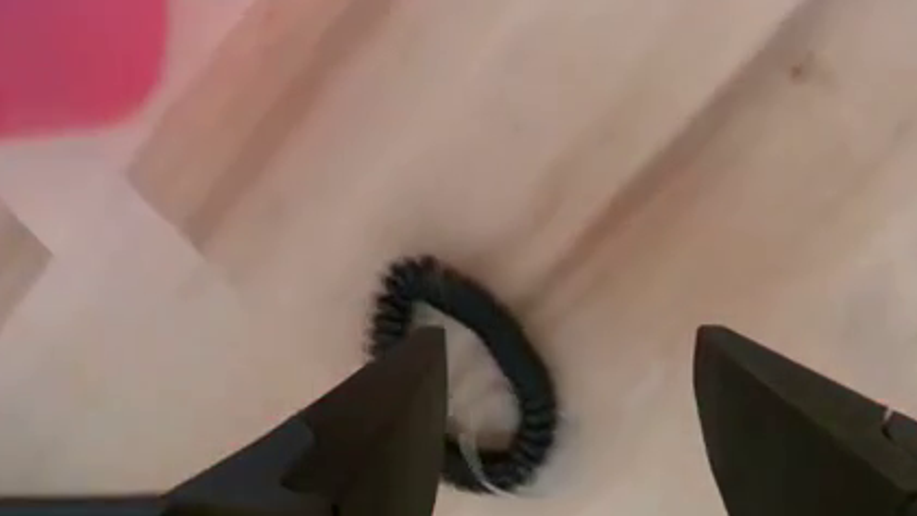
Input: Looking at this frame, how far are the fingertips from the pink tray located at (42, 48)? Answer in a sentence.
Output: The gap from the gripper tips to the pink tray is around 12.0cm.
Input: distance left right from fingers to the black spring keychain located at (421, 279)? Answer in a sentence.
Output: I need to move sideways to line up with the black spring keychain located at (421, 279), and the move is 3.1cm left.
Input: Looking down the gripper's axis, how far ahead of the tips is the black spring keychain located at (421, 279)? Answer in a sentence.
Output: The axial distance from the jaws to the black spring keychain located at (421, 279) is 5.6cm.
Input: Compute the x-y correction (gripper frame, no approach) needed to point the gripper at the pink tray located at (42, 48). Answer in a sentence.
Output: The sideways and vertical offset from the gripper's axis to the pink tray located at (42, 48) is 10.2cm left and 4.4cm up.
